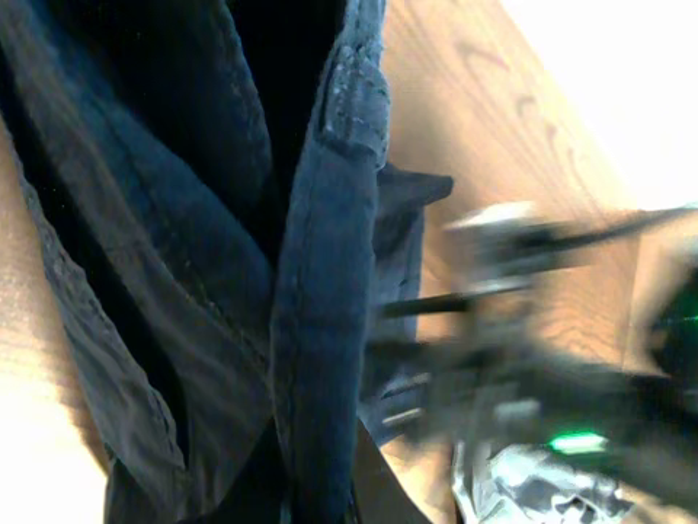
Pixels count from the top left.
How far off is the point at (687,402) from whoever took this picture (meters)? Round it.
0.20 meters
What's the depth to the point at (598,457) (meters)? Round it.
0.22 meters
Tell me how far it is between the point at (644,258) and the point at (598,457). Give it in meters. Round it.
0.91 meters
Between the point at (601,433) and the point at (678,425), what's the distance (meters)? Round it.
0.03 meters
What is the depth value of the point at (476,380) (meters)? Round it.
0.23 meters
